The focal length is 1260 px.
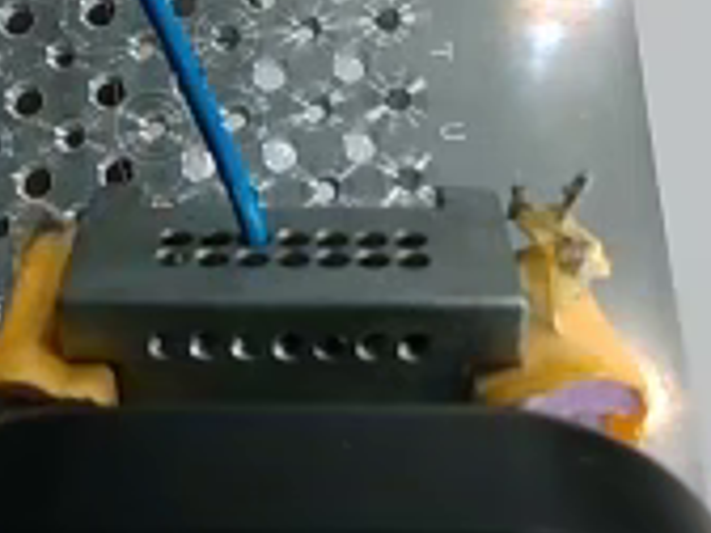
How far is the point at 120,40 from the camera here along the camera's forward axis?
305mm

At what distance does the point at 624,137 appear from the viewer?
1.044 ft

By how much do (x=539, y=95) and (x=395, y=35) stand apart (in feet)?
0.127

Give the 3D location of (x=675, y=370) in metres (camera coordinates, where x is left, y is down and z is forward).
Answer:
(-0.078, 0.025, 0.318)

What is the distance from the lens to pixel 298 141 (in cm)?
30.9

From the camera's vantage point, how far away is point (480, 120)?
1.033 feet

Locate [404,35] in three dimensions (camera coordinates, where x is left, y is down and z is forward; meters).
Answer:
(-0.012, -0.057, 0.313)

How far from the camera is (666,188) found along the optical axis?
0.325 m

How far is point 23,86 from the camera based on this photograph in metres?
0.303

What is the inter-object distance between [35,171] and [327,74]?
0.248 feet

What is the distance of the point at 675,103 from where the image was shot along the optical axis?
12.84 inches

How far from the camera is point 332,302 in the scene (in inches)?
4.59

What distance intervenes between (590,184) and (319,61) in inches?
2.91

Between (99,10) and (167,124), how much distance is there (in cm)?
3.3
